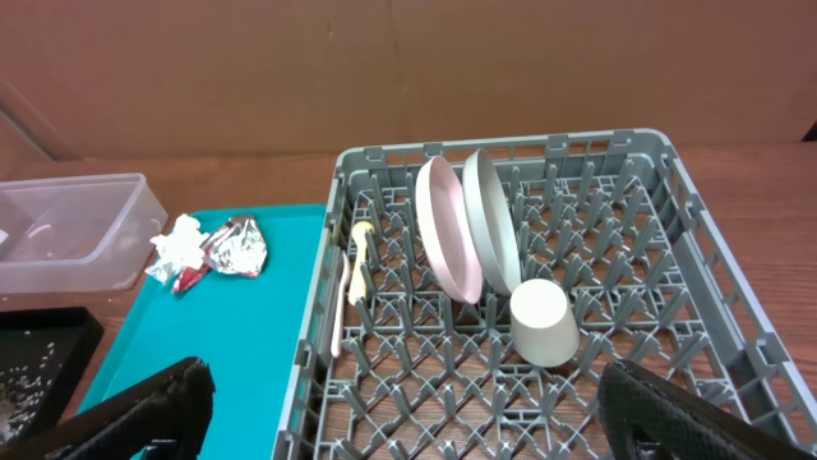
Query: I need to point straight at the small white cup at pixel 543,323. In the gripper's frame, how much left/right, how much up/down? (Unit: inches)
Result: 5.4 inches to the right, 7.4 inches down
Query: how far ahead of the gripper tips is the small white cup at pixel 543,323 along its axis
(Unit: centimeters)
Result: Around 26.6 centimeters
